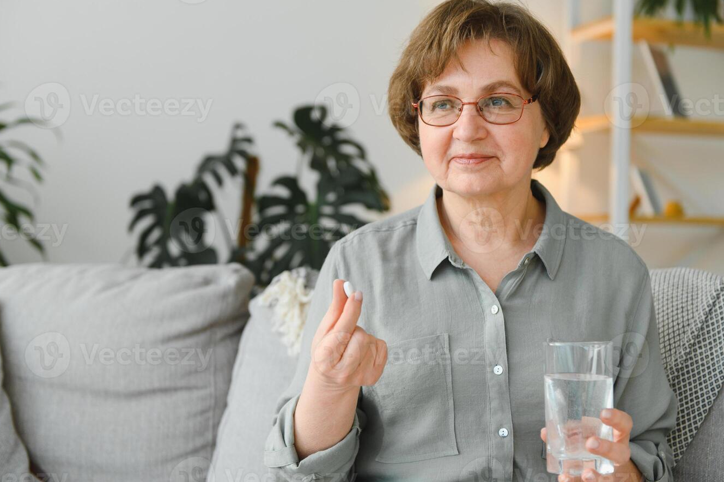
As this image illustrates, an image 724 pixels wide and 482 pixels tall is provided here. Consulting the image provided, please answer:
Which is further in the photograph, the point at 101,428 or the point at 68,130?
the point at 68,130

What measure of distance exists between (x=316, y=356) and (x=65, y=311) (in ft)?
3.11

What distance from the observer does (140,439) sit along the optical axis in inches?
65.1

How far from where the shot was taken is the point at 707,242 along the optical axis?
12.1 ft

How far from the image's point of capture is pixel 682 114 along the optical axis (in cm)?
341

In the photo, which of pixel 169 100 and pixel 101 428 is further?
pixel 169 100

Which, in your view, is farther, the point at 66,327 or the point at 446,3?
the point at 66,327

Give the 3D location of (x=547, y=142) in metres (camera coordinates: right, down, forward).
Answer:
(0.35, -0.19, 1.42)

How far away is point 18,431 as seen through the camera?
1678 millimetres

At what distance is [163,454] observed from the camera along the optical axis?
5.41 feet

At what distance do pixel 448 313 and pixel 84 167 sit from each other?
2010 mm

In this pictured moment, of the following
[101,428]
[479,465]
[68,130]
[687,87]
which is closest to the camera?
[479,465]

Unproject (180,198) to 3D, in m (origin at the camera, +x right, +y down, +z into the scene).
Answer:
(-0.59, -0.14, 2.48)

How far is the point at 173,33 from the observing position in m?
2.91

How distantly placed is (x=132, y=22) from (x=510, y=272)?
2.16 m

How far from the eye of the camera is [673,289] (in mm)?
1490

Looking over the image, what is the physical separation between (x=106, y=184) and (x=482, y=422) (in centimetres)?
207

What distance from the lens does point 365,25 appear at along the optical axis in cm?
312

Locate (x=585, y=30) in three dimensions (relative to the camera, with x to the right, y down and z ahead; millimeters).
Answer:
(991, -932, 3340)

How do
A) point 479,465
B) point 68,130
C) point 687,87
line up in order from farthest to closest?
1. point 687,87
2. point 68,130
3. point 479,465

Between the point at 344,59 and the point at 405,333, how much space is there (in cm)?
207

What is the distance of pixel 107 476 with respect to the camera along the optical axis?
1.65 m

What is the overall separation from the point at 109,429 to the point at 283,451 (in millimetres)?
661
